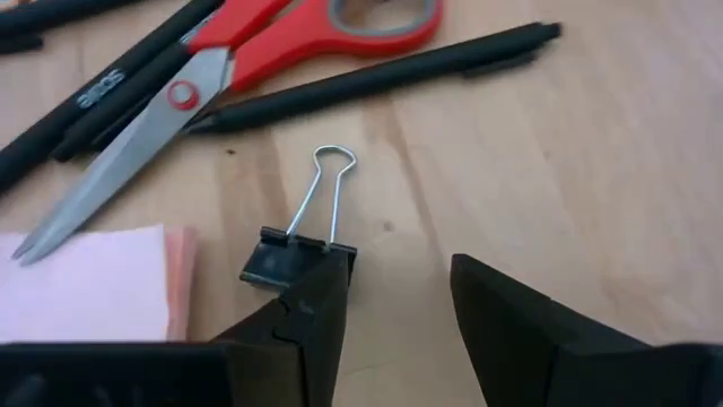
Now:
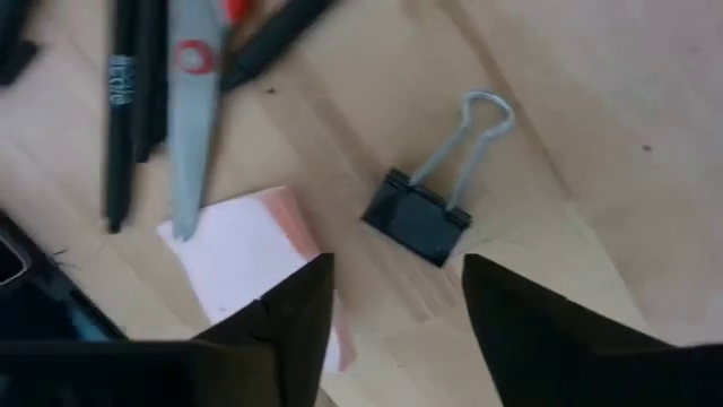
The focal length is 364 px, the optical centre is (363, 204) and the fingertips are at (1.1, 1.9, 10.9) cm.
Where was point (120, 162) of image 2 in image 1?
[31, 151]
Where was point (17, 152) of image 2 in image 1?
out of view
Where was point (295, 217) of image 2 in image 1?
[185, 265]
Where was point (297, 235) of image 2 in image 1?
[176, 285]
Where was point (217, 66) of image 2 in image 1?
[196, 110]
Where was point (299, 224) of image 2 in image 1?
[185, 273]
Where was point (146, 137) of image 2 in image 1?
[80, 139]
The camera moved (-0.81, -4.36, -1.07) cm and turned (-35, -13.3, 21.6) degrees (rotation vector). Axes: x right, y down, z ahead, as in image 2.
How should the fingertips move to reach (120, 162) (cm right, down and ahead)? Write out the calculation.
Match in image 1: (31, 151)
Lens distortion: small
With the camera's turn undone = (31, 151) rotated by (35, 13.3, -21.6) degrees = (81, 40)
Shift in y = 40 − 162 = -122 px
Pixels from centre = 40 − 204 = -164 px
Depth = (focal length × move down − pixels from centre × move ahead) / shift = (364 × (-4.36) − (-164) × (-1.07)) / (-122) = (-1587.04 − 175.48) / (-122) = -1762.52 / (-122) = 14.4 cm
Right of the camera = (x − centre x) × depth / focal length = (120 − 363) × 14.4 / 364 = -9.6 cm
Down from the camera = (y − centre y) × depth / focal length = (162 − 204) × 14.4 / 364 = -1.7 cm
Offset = (right, down, depth) − fingertips = (-9.6, -1.7, 14.4) − (1.1, 1.9, 10.9) = (-10.7, -3.6, 3.5) cm
Between the fingers? no
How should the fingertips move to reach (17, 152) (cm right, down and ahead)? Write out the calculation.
Match in image 1: out of view, so can't triangulate
Estimated depth ≈ 17.0 cm
Right of the camera ≈ -16.4 cm
Down from the camera ≈ -2.5 cm
Offset = (right, down, depth) − fingertips = (-16.4, -2.5, 17.0) − (1.1, 1.9, 10.9) = (-17.5, -4.4, 6.1) cm
Between the fingers? no
